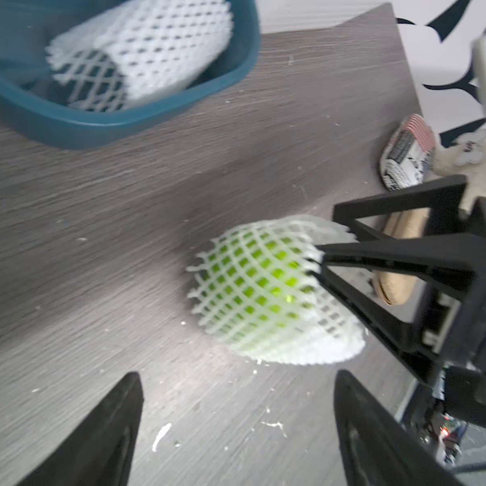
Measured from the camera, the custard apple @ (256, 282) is 15.4 cm away.
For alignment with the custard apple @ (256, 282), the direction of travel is right.
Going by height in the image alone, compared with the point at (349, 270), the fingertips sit lower.
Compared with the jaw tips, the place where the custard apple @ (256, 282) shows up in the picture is higher.
